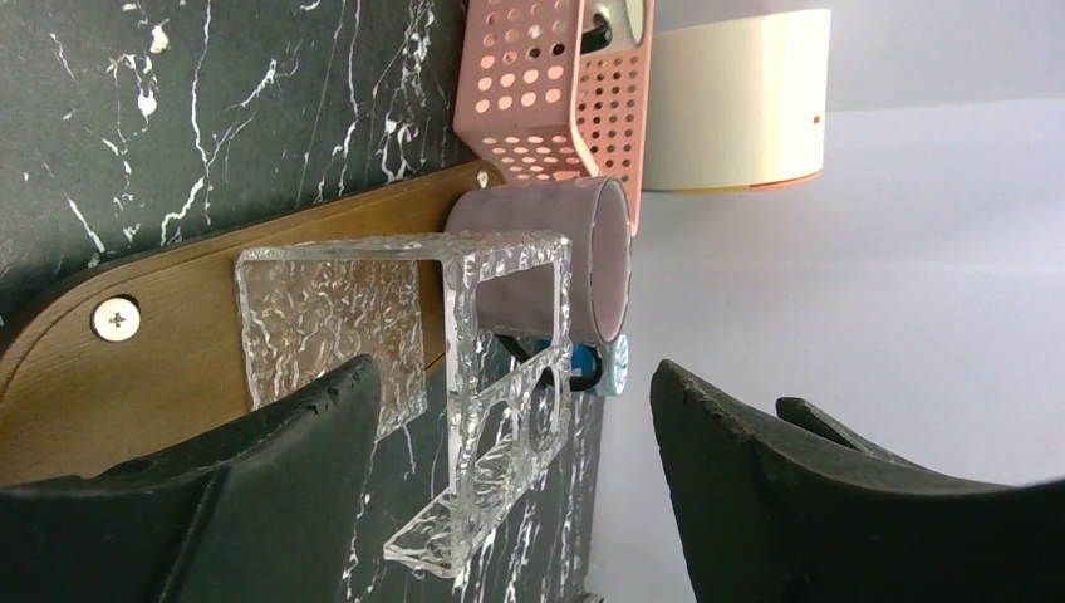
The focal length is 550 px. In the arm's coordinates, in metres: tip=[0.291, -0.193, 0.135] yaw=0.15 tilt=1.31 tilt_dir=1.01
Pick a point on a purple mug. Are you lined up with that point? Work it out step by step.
Purple mug: pixel (578, 207)
Where the gripper would land if it went straight down: (259, 351)
Gap right in the image ≈ 0.116 m
Gap up in the image ≈ 0.058 m
Image right, in the arm's axes = (cos(yaw), sin(yaw)) = (cos(0.15), sin(0.15)) = (0.989, 0.149)
Image up, in the arm's axes = (-sin(yaw), cos(yaw)) = (-0.149, 0.989)
Move = gap right × image right + gap up × image up = 0.116 × (0.989, 0.149) + 0.058 × (-0.149, 0.989) = (0.106, 0.075) m
Goal = tip + move = (0.291, -0.193) + (0.106, 0.075) = (0.397, -0.118) m
Distance to move = √(0.106² + 0.075²) = 0.130 m
Lined up (within 0.02 m)? 0.130 ≥ 0.02, so no
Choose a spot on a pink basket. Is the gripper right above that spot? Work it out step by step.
Pink basket: pixel (553, 103)
Where the gripper would land if it went straight down: (259, 351)
Gap right in the image ≈ 0.164 m
Gap up in the image ≈ 0.125 m
Image right, in the arm's axes = (cos(yaw), sin(yaw)) = (cos(0.15), sin(0.15)) = (0.989, 0.149)
Image up, in the arm's axes = (-sin(yaw), cos(yaw)) = (-0.149, 0.989)
Move = gap right × image right + gap up × image up = 0.164 × (0.989, 0.149) + 0.125 × (-0.149, 0.989) = (0.144, 0.148) m
Goal = tip + move = (0.291, -0.193) + (0.144, 0.148) = (0.435, -0.045) m
Distance to move = √(0.144² + 0.148²) = 0.206 m
Lined up (within 0.02 m)? 0.206 ≥ 0.02, so no
